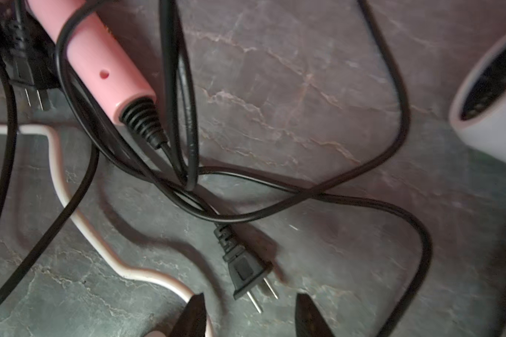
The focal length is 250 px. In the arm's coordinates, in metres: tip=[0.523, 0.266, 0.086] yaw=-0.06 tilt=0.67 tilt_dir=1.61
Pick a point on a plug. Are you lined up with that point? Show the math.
Plug: at (248, 268)
Going straight down, the gripper lands at: (258, 281)
Error right in the picture ≈ -0.006 m
Error up in the picture ≈ 0.006 m
Picture right, in the arm's axes = (cos(yaw), sin(yaw)) = (cos(-0.06), sin(-0.06)) = (0.998, -0.060)
Picture up, in the arm's axes = (-sin(yaw), cos(yaw)) = (0.060, 0.998)
Move = error right * picture right + error up * picture up = -0.006 * (0.998, -0.060) + 0.006 * (0.060, 0.998) = (-0.006, 0.006) m
New position = tip + move = (0.523, 0.266) + (-0.006, 0.006) = (0.517, 0.272) m
Distance to move = sqrt((-0.006)^2 + 0.006^2) = 0.008 m
Lined up (within 0.02 m)? 0.008 < 0.02, so yes
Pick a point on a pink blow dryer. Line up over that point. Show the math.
Pink blow dryer: at (103, 65)
Going straight down, the gripper lands at: (258, 281)
Error right in the picture ≈ -0.094 m
Error up in the picture ≈ 0.118 m
Picture right, in the arm's axes = (cos(yaw), sin(yaw)) = (cos(-0.06), sin(-0.06)) = (0.998, -0.060)
Picture up, in the arm's axes = (-sin(yaw), cos(yaw)) = (0.060, 0.998)
Move = error right * picture right + error up * picture up = -0.094 * (0.998, -0.060) + 0.118 * (0.060, 0.998) = (-0.087, 0.123) m
New position = tip + move = (0.523, 0.266) + (-0.087, 0.123) = (0.436, 0.389) m
Distance to move = sqrt((-0.087)^2 + 0.123^2) = 0.151 m
Lined up before the move (within 0.02 m)? 0.151 >= 0.02, so no
